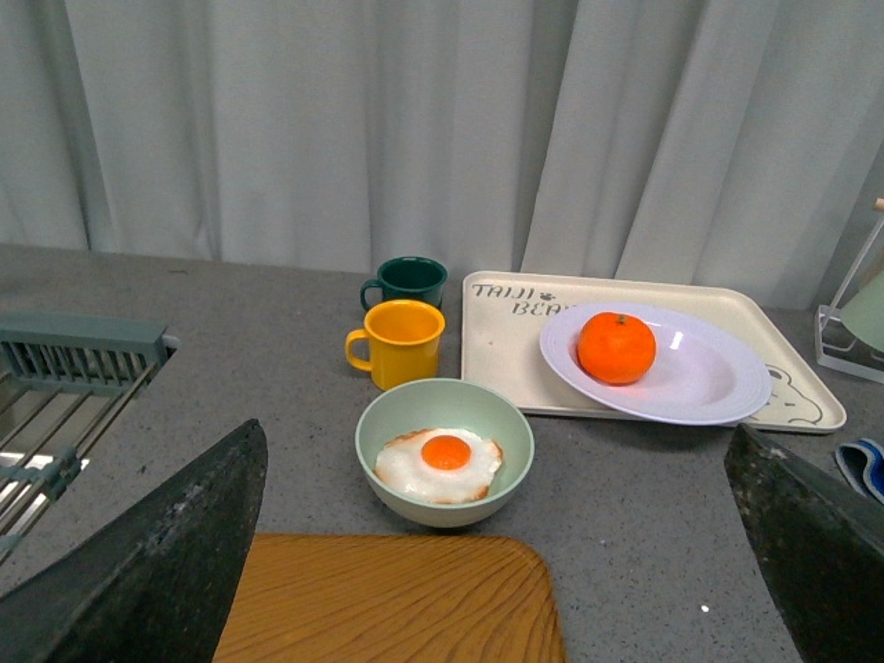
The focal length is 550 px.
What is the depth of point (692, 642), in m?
0.344
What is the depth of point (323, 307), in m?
0.673
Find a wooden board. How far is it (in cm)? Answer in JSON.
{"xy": [321, 597], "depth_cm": 34.5}
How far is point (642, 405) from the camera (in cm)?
52.1
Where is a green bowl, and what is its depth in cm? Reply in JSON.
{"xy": [437, 401], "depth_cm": 46.9}
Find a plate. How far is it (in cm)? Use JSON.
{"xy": [707, 379], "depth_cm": 58.2}
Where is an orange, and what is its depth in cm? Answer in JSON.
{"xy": [615, 344], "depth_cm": 53.0}
